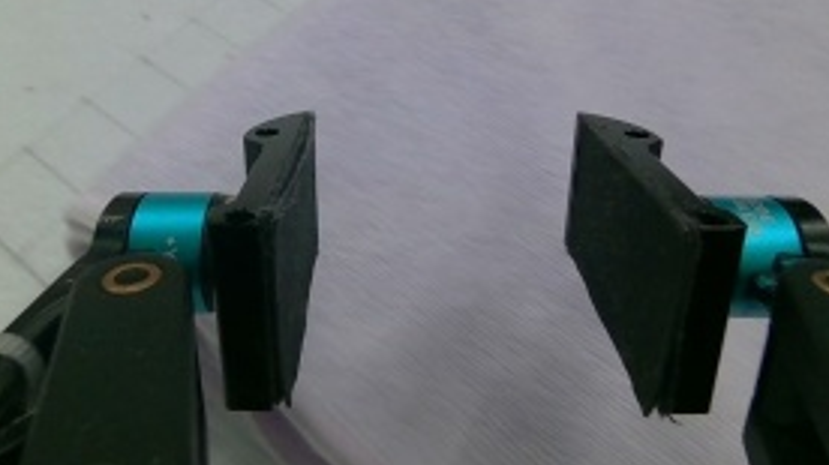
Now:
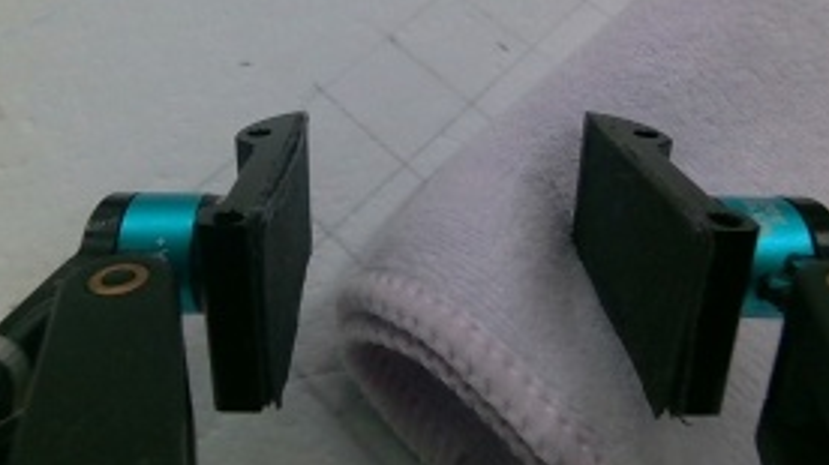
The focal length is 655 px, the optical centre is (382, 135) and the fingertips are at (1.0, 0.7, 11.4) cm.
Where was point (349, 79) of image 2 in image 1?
[112, 92]
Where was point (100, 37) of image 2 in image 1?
out of view
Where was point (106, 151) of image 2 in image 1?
out of view
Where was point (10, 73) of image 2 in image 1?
out of view
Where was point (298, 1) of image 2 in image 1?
[74, 40]
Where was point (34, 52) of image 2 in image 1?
out of view
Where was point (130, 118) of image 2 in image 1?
out of view
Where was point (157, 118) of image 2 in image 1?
out of view
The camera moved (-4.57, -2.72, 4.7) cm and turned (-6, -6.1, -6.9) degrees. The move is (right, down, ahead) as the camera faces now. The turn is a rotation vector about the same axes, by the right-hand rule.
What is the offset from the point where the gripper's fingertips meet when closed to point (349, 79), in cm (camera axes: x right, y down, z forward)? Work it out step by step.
Same point in image 1: (112, 92)
Lens distortion: small
With the camera's turn undone = (112, 92) rotated by (6, 6.1, 6.9) degrees = (198, -2)
Parallax in x = 198 - 349 = -151 px
Pixels from centre = 198 - 382 = -184 px
Depth = (focal length · move right - pixels from centre · move ahead) / parallax = (655 · (-4.57) - (-184) · 4.7) / (-151) = (-2993.35 - (-864.8)) / (-151) = -2128.55 / (-151) = 14.1 cm
Right of the camera = (x - centre x) · depth / focal length = (349 - 382) · 14.1 / 655 = -0.7 cm
Down from the camera = (y - centre y) · depth / focal length = (79 - 135) · 14.1 / 655 = -1.2 cm
From the fingertips = (right, down, depth) - fingertips = (-0.7, -1.2, 14.1) - (1.0, 0.7, 11.4) = (-1.7, -1.9, 2.7) cm
If I closed now, would that point be between the fingertips? no
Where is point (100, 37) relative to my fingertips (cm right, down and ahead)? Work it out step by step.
Same point in image 1: out of view, so can't triangulate
Depth ≈ 14.1 cm
Right of the camera = (x - centre x) · depth / focal length = (100 - 382) · 14.1 / 655 = -6.1 cm
Down from the camera = (y - centre y) · depth / focal length = (37 - 135) · 14.1 / 655 = -2.1 cm
From the fingertips = (right, down, depth) - fingertips = (-6.1, -2.1, 14.1) - (1.0, 0.7, 11.4) = (-7.1, -2.8, 2.7) cm
If I closed now, would that point be between the fingertips? no
